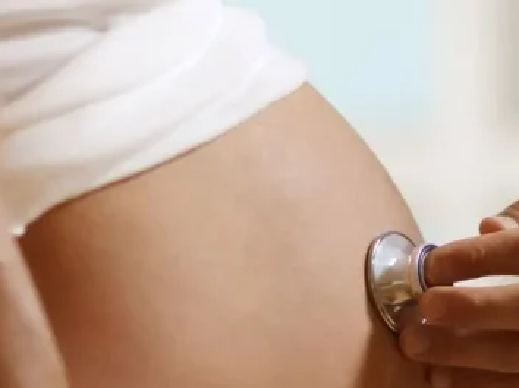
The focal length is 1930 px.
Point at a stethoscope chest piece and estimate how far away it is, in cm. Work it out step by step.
Pixel: (395, 277)
Edges: (395, 331), (396, 232)
Span in the image = √((396 − 395)² + (331 − 232)²) = 99 px
Real span ≈ 4.3 cm
Depth = focal length × real span ÷ span in the image = 1930 × 4.3 ÷ 99 = 83.8 cm
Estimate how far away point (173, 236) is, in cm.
76.7
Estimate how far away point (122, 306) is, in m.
0.751
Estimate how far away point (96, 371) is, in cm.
74.6
